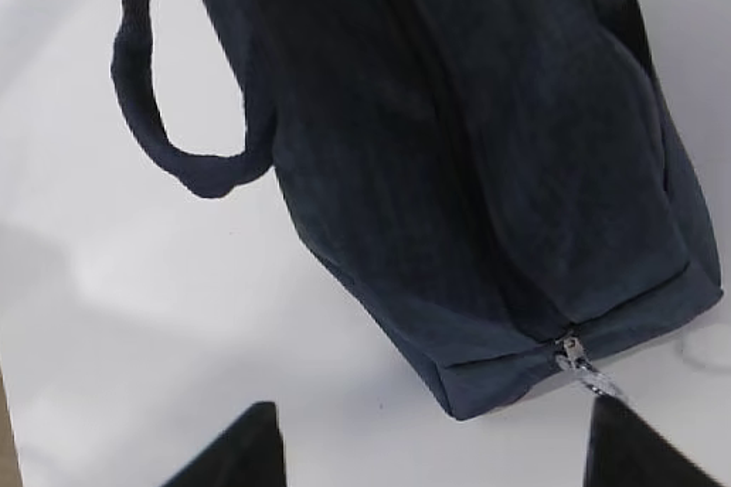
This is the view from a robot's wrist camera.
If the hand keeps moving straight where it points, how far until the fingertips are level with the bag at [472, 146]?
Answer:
7.9 centimetres more.
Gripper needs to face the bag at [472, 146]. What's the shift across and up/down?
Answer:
You'd go 1.2 centimetres to the right and 3.6 centimetres up.
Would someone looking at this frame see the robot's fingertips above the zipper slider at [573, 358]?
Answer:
No.
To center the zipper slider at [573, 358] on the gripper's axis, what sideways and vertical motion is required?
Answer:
In the gripper's frame, pointing the fingers straight at the zipper slider at [573, 358] calls for a shift of 5.5 centimetres to the right and 5.3 centimetres down.
